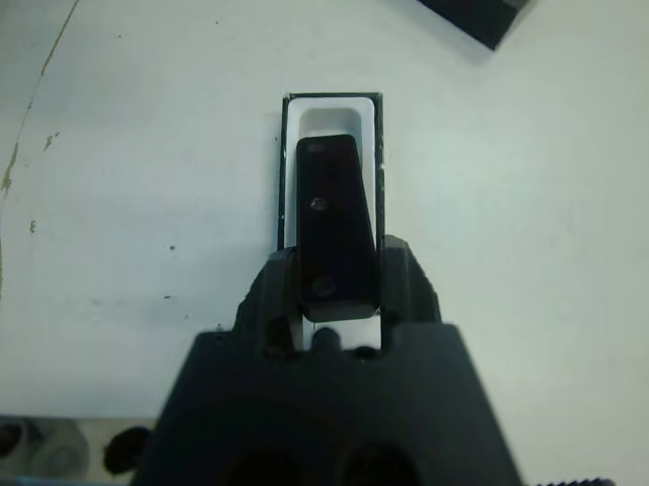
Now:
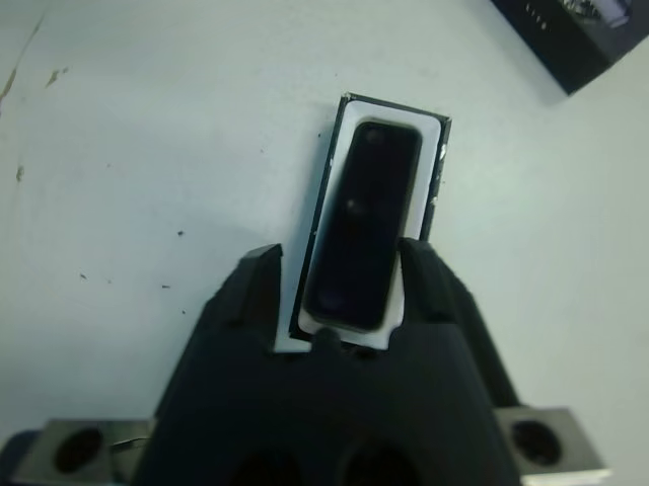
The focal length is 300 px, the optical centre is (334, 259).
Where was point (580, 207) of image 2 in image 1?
[529, 146]
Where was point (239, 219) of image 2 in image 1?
[219, 224]
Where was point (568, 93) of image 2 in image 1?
[492, 49]
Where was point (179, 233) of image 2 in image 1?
[171, 247]
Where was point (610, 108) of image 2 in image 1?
[538, 52]
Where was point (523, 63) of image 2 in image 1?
[444, 34]
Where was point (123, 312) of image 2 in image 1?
[132, 325]
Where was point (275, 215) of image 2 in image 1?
[248, 214]
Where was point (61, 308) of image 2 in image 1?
[80, 332]
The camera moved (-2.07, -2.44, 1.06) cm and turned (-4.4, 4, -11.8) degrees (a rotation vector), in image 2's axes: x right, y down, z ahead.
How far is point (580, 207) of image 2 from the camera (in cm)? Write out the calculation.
In image 1: (529, 146)
Lens distortion: small
With the camera's turn undone = (529, 146) rotated by (4.4, -4, 11.8) degrees = (526, 165)
Shift in x = 526 - 580 = -54 px
Pixels from centre = 526 - 334 = 192 px
Depth = (focal length · move right - pixels from centre · move ahead) / shift = (300 · (-2.07) - 192 · 1.06) / (-54) = (-621 - 203.52) / (-54) = -824.52 / (-54) = 15.3 cm
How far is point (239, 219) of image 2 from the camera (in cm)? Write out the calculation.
In image 1: (219, 224)
Lens distortion: small
With the camera's turn undone = (219, 224) rotated by (4.4, -4, 11.8) degrees = (205, 173)
Shift in y = 173 - 219 = -46 px
Pixels from centre = 173 - 259 = -86 px
Depth = (focal length · move down - pixels from centre · move ahead) / shift = (300 · (-2.44) - (-86) · 1.06) / (-46) = (-732 - (-91.16)) / (-46) = -640.84 / (-46) = 13.9 cm
